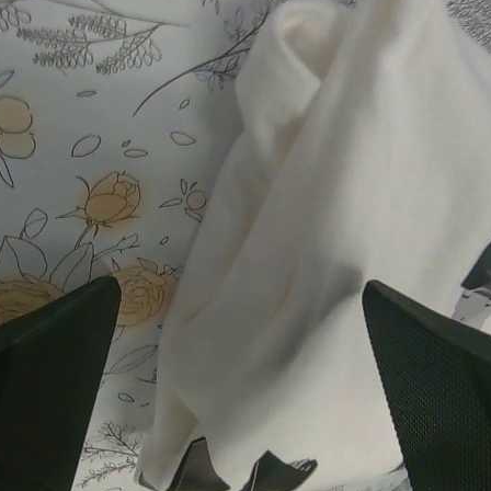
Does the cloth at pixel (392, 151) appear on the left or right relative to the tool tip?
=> Right, as far as I can tell.
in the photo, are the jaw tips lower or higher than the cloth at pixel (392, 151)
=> In the photo, the jaw tips appear lower than the cloth at pixel (392, 151).
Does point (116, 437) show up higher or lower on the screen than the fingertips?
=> In the image, point (116, 437) appears lower than the fingertips.
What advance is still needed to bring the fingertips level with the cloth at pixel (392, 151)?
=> Roughly 0.016 m ahead of the tips.
